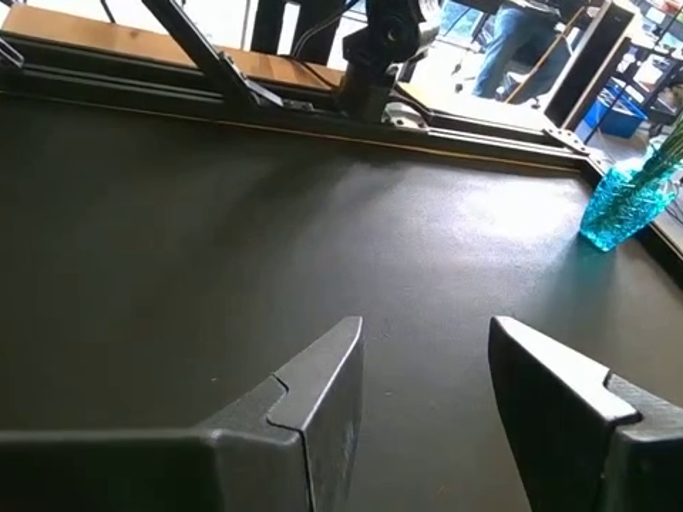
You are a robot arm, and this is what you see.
Between pixel (286,317) and pixel (666,275), which is nearer the lens? Between pixel (286,317) and pixel (666,275), the nearer to the camera turns out to be pixel (286,317).
Find the distance between pixel (542,110) and the camera. From the viewpoint of this photo, pixel (542,110) is 2.418 meters away.
How much distance lies between pixel (666,275) and pixel (98,64), point to point? The segment joining pixel (666,275) and pixel (98,64) has a length of 0.674 meters.
In this picture, how far from the camera is pixel (663,175)? The camera sees pixel (663,175) at a depth of 0.460 meters.
What's the camera depth reading for pixel (461,204)? In this image, the depth of pixel (461,204) is roughly 0.507 meters.
Is pixel (194,114) more than 1 meter from where the picture was taken? (Y/N) N.
Report the depth value at pixel (98,64). Seen from the camera, pixel (98,64) lies at a depth of 0.474 meters.
How far do you reckon pixel (461,204) is from pixel (542,110)? Measured in 3D, the distance from pixel (461,204) to pixel (542,110) is 2.266 meters.
